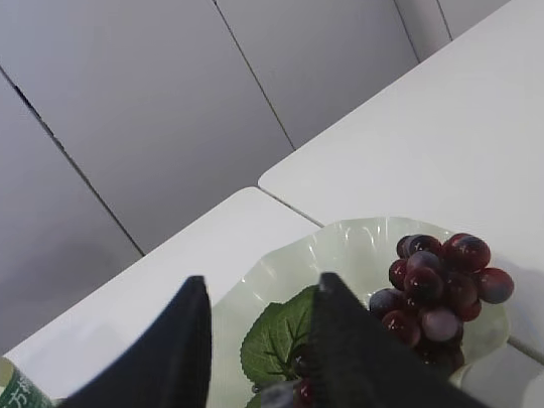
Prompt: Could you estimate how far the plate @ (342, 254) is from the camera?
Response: 41.4 cm.

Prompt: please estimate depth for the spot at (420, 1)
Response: 116.6 cm.

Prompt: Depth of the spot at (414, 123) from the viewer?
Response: 64.3 cm.

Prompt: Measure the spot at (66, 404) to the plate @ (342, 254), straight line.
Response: 35.6 cm.

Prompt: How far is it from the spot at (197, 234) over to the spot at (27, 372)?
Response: 26.1 cm.

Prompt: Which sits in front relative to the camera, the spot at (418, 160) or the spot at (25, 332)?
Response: The spot at (418, 160).

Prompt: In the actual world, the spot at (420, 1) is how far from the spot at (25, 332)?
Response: 115.3 cm.

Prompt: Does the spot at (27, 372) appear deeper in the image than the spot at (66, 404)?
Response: Yes.

